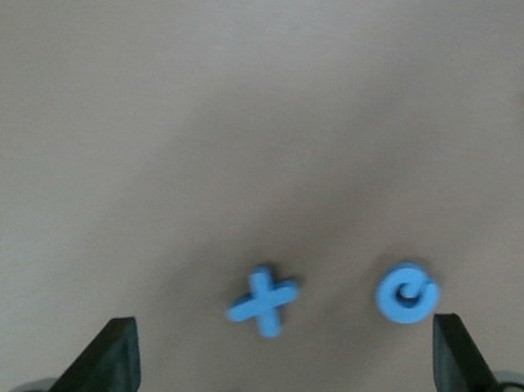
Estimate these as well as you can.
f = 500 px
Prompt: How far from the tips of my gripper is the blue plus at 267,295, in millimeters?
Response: 106 mm away.

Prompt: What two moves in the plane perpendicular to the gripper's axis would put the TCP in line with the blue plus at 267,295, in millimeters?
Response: Move 16 mm to the left and 35 mm down.

